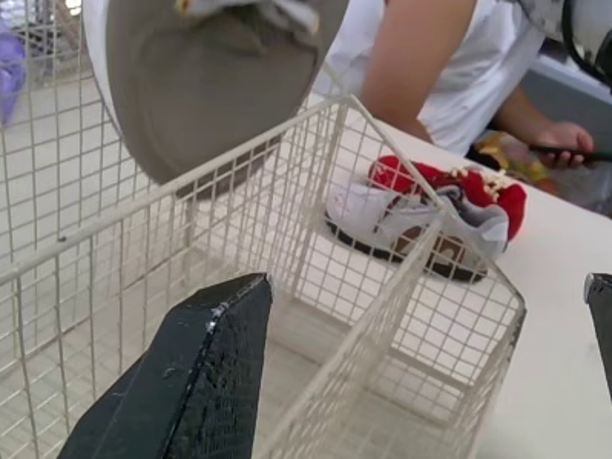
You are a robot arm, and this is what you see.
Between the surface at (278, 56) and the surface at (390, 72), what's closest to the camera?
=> the surface at (278, 56)
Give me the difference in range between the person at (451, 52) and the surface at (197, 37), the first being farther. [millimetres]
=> Estimated 666 millimetres.
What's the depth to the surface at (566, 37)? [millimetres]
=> Roughly 327 millimetres from the viewpoint.
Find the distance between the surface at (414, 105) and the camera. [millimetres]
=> 915 millimetres or so.
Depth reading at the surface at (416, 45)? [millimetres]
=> Somewhere near 889 millimetres.
